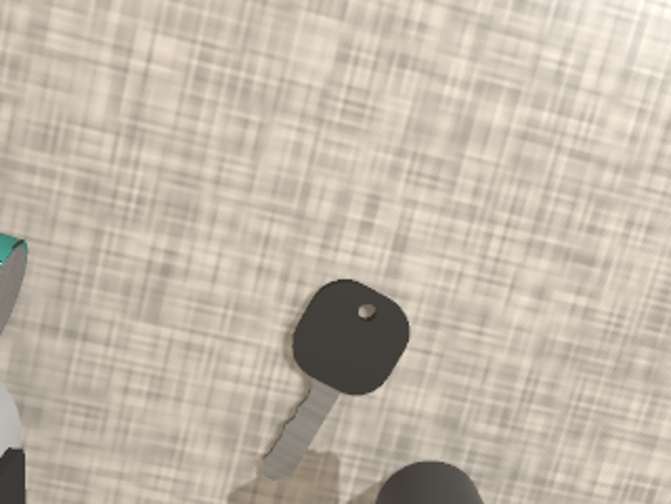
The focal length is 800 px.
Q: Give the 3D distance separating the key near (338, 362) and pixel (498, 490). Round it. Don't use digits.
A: five centimetres
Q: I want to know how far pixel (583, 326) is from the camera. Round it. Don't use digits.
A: eighteen centimetres
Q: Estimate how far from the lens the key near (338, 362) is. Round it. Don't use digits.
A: eighteen centimetres
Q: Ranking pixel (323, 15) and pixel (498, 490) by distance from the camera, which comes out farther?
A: pixel (498, 490)
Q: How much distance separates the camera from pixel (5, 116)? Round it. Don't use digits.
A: sixteen centimetres
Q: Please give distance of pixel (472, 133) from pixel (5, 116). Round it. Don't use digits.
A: ten centimetres
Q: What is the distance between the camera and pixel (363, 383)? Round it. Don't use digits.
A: eighteen centimetres
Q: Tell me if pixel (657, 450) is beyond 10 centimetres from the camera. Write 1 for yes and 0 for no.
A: 1
